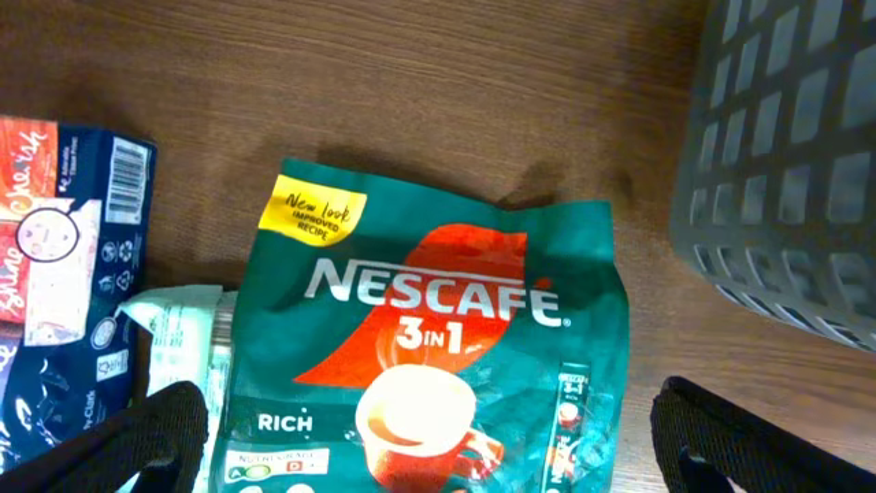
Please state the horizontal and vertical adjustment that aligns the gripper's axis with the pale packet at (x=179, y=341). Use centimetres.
The gripper should go 13.9 cm left and 7.8 cm down.
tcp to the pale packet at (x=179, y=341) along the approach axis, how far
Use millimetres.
The pale packet at (x=179, y=341) is 120 mm ahead.
